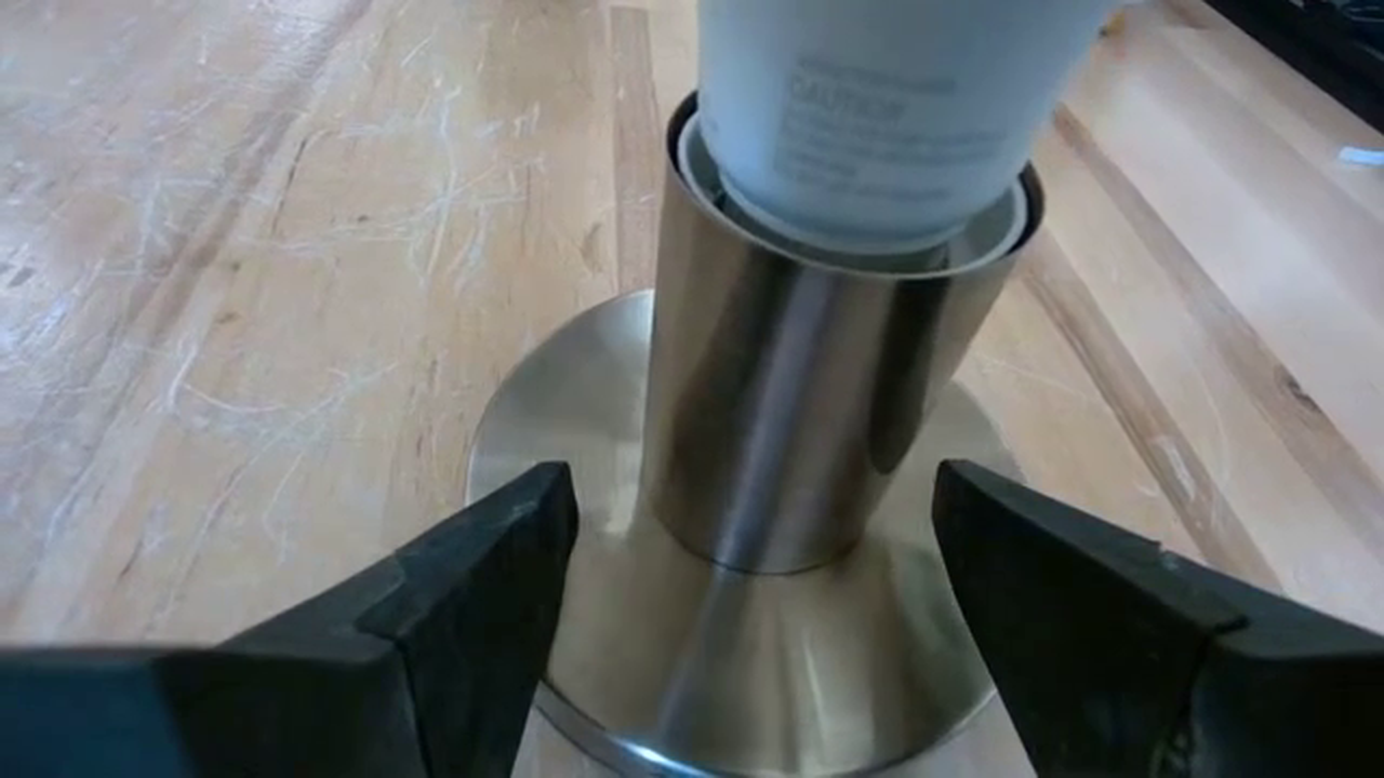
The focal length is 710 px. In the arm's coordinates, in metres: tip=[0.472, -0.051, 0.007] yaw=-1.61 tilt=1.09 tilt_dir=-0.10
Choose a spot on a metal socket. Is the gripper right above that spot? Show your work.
Metal socket: pixel (809, 411)
Where the gripper would land: (754, 511)
Gap right in the image ≈ 0.002 m
Gap up in the image ≈ 0.000 m
Image right, in the arm's axes = (cos(yaw), sin(yaw)) = (cos(-1.61), sin(-1.61)) = (-0.039, -0.999)
Image up, in the arm's axes = (-sin(yaw), cos(yaw)) = (0.999, -0.039)
Move = gap right × image right + gap up × image up = 0.002 × (-0.039, -0.999) + 0.000 × (0.999, -0.039) = (0.000, -0.002) m
Goal = tip + move = (0.472, -0.051) + (0.000, -0.002) = (0.472, -0.053) m
Distance to move = √(0.000² + (-0.002)²) = 0.002 m
Lined up (within 0.02 m)? 0.002 < 0.02, so yes
